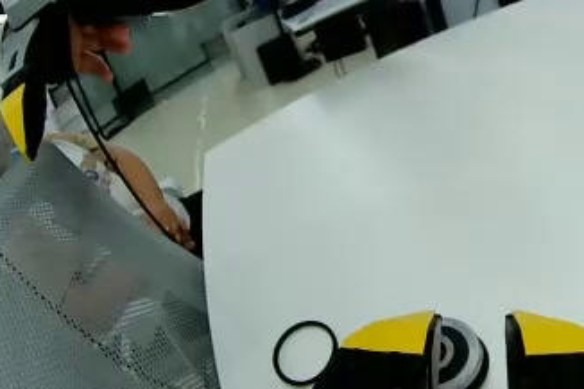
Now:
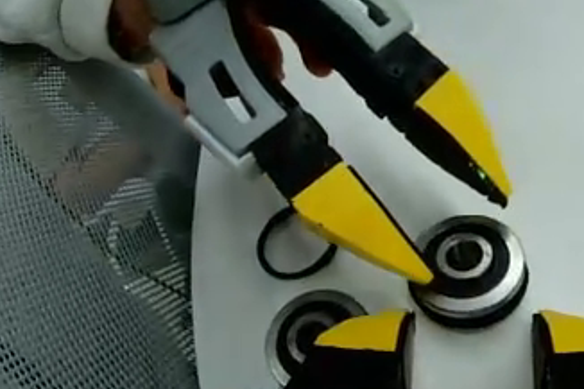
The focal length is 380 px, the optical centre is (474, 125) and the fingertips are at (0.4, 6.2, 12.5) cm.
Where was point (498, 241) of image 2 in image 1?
[460, 338]
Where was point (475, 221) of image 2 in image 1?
[440, 322]
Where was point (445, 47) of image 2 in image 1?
[410, 139]
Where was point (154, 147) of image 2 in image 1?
[152, 270]
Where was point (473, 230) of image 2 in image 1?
[442, 332]
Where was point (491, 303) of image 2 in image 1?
[458, 384]
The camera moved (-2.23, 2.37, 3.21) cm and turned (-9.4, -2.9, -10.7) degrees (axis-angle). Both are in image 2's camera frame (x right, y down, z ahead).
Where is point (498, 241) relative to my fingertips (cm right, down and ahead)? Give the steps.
In image 1: (460, 338)
Lens distortion: too large to triangulate
Depth by eye ≈ 13.1 cm
Right of the camera = (x − centre x) × depth ÷ focal length = (498 − 474) × 13.1 ÷ 380 = 0.8 cm
Down from the camera = (y − centre y) × depth ÷ focal length = (241 − 125) × 13.1 ÷ 380 = 4.0 cm
From the fingertips = (right, down, depth) − fingertips = (0.8, 4.0, 13.1) − (0.4, 6.2, 12.5) = (0.4, -2.2, 0.6) cm
Would closing now pinch that exact spot? no
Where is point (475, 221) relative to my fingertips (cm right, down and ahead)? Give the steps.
In image 1: (440, 322)
Lens distortion: too large to triangulate
Depth by eye ≈ 13.9 cm
Right of the camera = (x − centre x) × depth ÷ focal length = (475 − 474) × 13.9 ÷ 380 = 0.0 cm
Down from the camera = (y − centre y) × depth ÷ focal length = (221 − 125) × 13.9 ÷ 380 = 3.5 cm
From the fingertips = (right, down, depth) − fingertips = (0.0, 3.5, 13.9) − (0.4, 6.2, 12.5) = (-0.4, -2.7, 1.4) cm
Would closing now pinch that exact spot? no
